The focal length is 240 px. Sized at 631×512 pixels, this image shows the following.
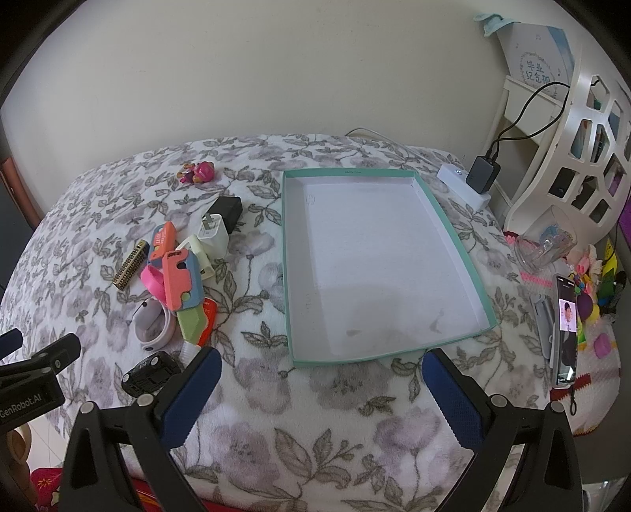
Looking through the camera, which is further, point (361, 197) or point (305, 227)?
point (361, 197)

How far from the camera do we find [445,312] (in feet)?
0.867

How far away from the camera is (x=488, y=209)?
0.392 meters

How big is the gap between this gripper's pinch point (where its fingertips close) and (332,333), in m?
0.122

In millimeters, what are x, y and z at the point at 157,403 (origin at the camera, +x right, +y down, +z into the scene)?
(-55, 43, 60)

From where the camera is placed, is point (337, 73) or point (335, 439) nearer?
point (335, 439)

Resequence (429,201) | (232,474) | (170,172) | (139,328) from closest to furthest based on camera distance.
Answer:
(232,474)
(139,328)
(429,201)
(170,172)

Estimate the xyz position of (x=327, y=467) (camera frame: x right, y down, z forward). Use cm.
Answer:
(0.6, 17.4, 17.2)

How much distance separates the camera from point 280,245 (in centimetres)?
31.5

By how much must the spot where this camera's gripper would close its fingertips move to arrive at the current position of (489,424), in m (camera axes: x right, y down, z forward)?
(0.053, 0.011, -0.076)

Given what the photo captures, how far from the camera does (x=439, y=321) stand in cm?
25.8

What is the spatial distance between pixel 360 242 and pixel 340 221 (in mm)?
46

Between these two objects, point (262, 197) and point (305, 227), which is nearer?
point (305, 227)

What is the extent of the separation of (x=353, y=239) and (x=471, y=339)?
20.1cm

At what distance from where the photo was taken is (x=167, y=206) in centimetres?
36.3

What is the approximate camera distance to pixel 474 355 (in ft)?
0.772

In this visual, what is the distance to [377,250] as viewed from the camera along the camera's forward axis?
31.1 cm

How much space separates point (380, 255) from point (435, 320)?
0.109m

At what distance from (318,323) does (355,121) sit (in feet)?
1.661

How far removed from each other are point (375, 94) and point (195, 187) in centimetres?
45.0

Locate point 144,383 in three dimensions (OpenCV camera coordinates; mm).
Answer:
(-181, 110, 185)

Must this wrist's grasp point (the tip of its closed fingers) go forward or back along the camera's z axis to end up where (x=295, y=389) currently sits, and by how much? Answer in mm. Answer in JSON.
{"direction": "forward", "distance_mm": 88}

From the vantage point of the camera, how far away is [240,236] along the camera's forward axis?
1.061 ft

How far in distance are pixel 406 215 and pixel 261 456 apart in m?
0.370

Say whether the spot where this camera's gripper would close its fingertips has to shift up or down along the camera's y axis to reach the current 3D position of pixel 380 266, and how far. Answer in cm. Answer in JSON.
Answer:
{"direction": "up", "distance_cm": 5.0}

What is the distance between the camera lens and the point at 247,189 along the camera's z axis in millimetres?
383

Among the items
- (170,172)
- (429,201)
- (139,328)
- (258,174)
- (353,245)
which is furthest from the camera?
(170,172)
